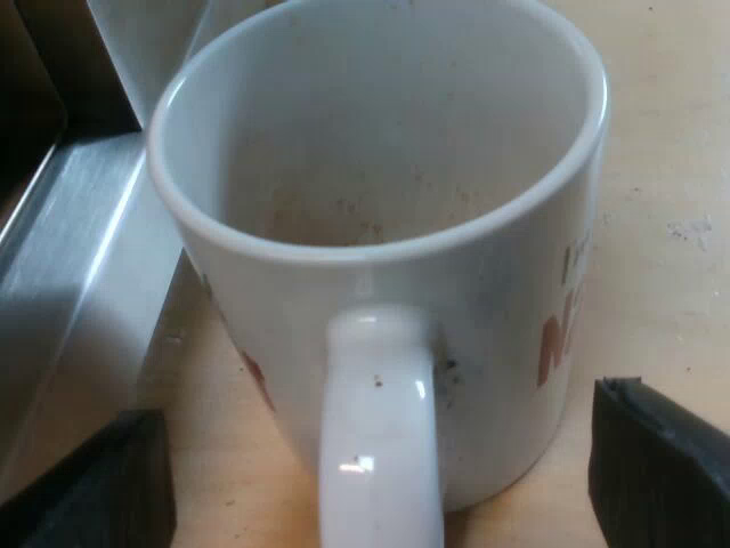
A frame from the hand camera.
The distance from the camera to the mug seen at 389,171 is 17.9 centimeters.
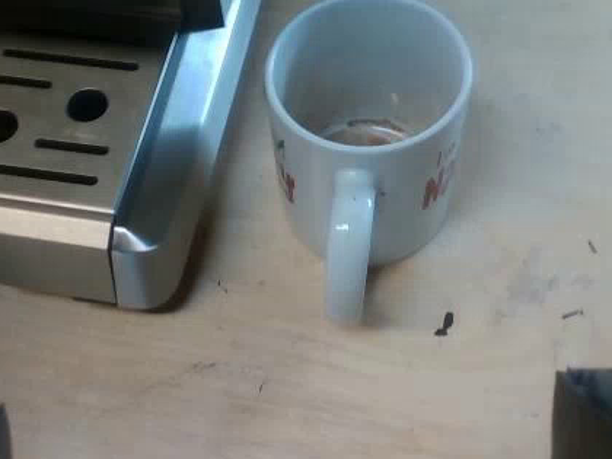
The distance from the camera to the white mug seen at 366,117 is 43.2 centimeters.
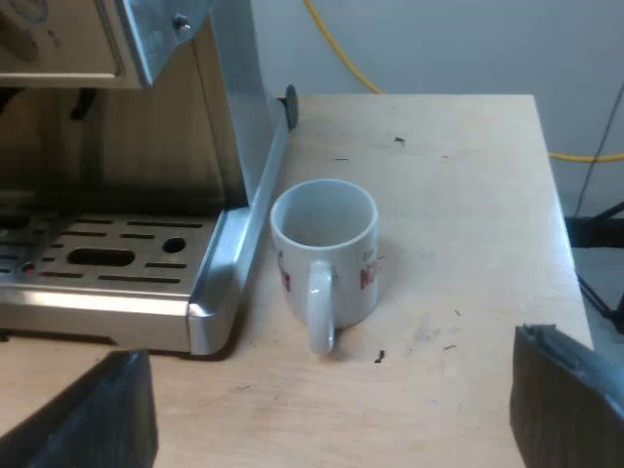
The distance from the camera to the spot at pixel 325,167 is 65.1 centimeters.
